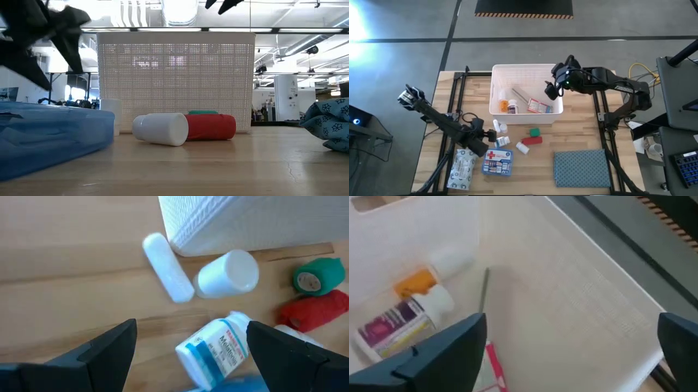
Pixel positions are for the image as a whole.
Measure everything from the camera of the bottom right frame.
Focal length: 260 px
Does the purple-labelled bottle located at x=397, y=326 lie closer than 64 cm to the tips of the claw?
yes
What's the depth of the orange-capped bottle located at x=419, y=282 in this frame? Report lengths in centimetres.
approx. 43.2 cm
With respect to the gripper, is the orange-capped bottle located at x=419, y=282 located on the left or on the right?
left
